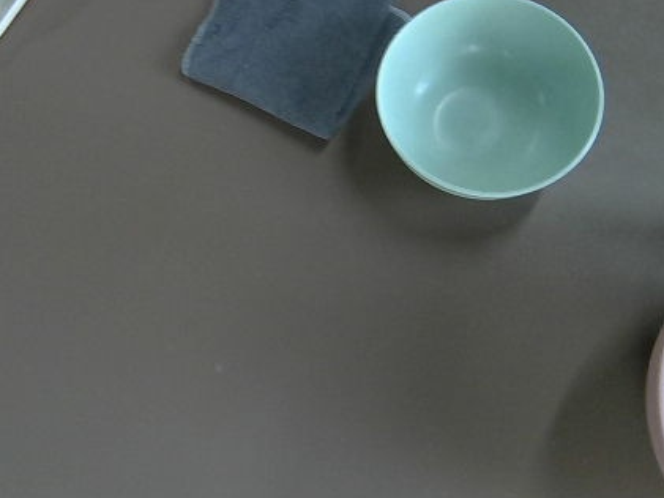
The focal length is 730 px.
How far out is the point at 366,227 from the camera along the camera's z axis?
1.618ft

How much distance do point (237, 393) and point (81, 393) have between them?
0.104m

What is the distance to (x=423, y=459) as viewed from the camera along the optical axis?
46.1 centimetres

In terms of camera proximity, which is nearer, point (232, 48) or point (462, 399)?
point (462, 399)

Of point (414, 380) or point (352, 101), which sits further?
point (352, 101)

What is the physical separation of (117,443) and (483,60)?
348 mm

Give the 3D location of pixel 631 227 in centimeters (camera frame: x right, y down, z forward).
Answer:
(19.2, -1.4, 48.7)

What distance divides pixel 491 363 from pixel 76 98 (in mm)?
344

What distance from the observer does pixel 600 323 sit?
475mm

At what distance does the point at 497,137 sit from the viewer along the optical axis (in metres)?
0.490

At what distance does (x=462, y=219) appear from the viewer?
492 mm

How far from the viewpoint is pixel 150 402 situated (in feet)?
1.552

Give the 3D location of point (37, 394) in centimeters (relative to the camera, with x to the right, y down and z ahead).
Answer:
(-19.6, 9.7, 47.6)

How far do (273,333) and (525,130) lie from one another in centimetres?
21.2

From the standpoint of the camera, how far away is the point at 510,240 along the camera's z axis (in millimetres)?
488

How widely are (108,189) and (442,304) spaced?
0.243 meters

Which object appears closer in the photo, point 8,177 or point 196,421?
point 196,421

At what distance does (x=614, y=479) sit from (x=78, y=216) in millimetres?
382

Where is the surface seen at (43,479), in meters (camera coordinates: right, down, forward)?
(-0.186, 0.149, 0.465)

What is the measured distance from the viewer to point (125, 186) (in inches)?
19.88

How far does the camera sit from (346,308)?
0.482m
